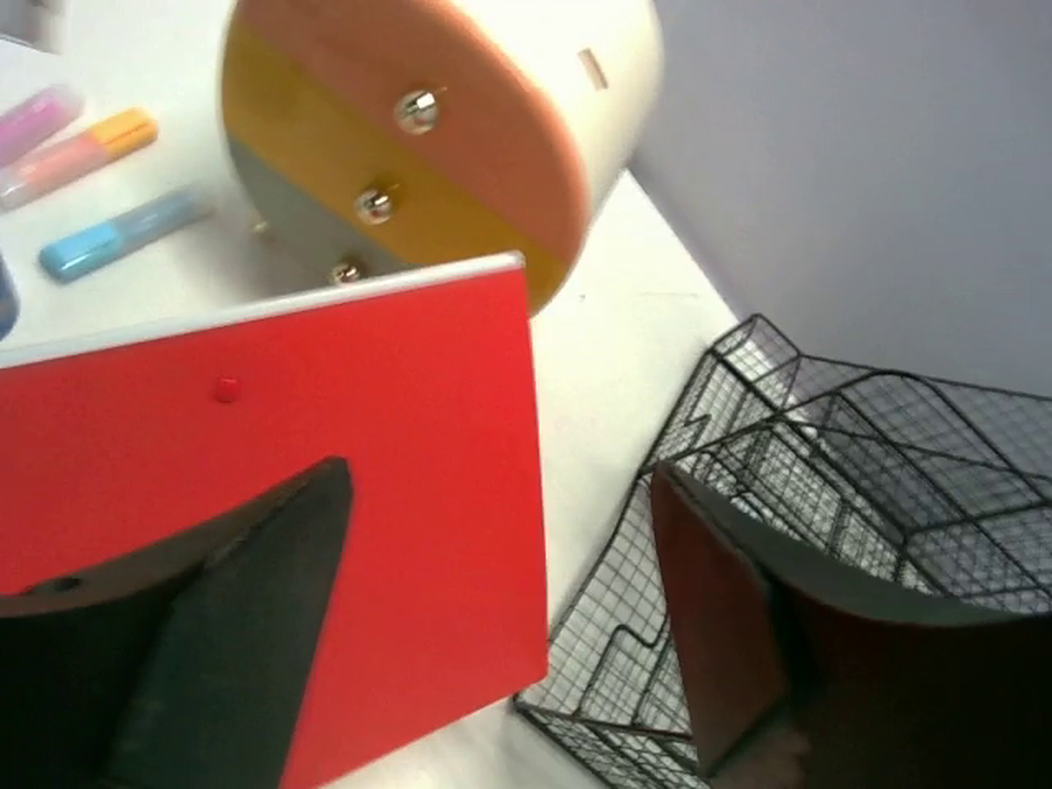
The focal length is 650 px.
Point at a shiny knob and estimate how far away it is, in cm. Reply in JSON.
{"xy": [418, 107], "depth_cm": 31.7}
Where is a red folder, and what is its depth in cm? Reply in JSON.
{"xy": [137, 439], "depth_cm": 20.2}
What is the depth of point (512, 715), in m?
0.432
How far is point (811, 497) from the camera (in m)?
0.642
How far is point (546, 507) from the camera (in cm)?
50.5
